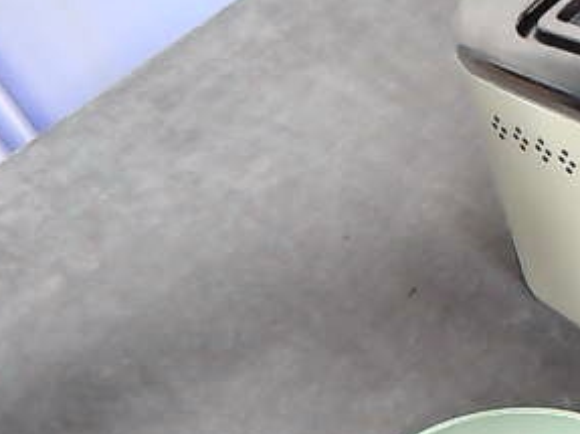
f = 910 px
Operator: What depth would a depth sensor at the camera report for the spot at 241,241?
Robot: From the look of it, the spot at 241,241 is 63.1 cm from the camera.
Operator: What depth would a depth sensor at the camera report for the spot at 199,53?
Robot: From the look of it, the spot at 199,53 is 83.3 cm from the camera.
Operator: What depth would a depth sensor at the camera report for the spot at 417,9?
Robot: From the look of it, the spot at 417,9 is 75.4 cm from the camera.
Operator: What depth would a depth sensor at the camera report for the spot at 154,271?
Robot: From the look of it, the spot at 154,271 is 64.3 cm from the camera.
Operator: What depth would a depth sensor at the camera report for the spot at 526,237?
Robot: From the look of it, the spot at 526,237 is 43.2 cm from the camera.
